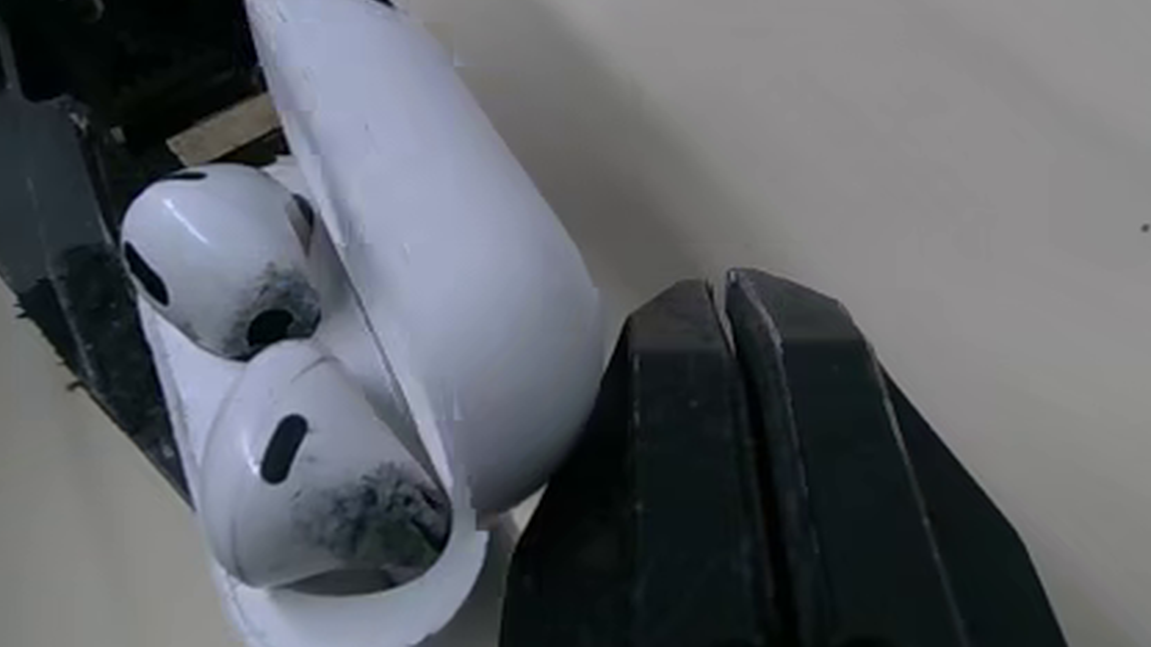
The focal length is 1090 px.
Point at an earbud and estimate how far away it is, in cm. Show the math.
Pixel: (217, 241)
Edge pixels: (214, 166), (225, 357)
Size in the image = sqrt((225 - 214)**2 + (357 - 166)**2) = 191 px
Actual size ~ 1.5 cm
Depth = focal length * actual size / size in the image = 1090 * 1.5 / 191 = 8.6 cm
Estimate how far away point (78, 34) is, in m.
0.13
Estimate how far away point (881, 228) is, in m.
0.24
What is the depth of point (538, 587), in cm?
6.0
